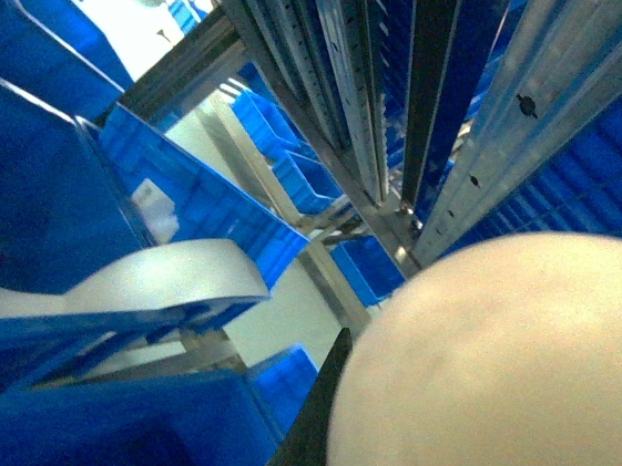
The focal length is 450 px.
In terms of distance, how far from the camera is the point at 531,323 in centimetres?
6.5

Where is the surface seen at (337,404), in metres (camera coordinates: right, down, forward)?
(0.005, 0.032, 0.080)

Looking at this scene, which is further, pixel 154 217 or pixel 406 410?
pixel 154 217

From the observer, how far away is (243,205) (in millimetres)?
706

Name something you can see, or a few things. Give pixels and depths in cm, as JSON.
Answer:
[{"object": "cream tray", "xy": [523, 375], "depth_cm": 6.1}]

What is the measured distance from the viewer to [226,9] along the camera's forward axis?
74.5 cm

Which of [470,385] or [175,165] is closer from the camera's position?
[470,385]

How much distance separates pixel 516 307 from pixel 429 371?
0.056 ft

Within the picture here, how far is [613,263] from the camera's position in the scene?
0.229 ft

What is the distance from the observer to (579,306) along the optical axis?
0.213ft

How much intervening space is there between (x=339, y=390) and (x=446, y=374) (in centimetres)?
2.3

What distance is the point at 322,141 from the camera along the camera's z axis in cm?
88.7

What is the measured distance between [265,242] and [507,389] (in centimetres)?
71.2

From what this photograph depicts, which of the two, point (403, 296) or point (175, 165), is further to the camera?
point (175, 165)

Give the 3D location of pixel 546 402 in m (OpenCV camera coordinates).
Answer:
(0.032, 0.023, 0.058)

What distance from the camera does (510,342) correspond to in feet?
0.21

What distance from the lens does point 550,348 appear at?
6.2cm
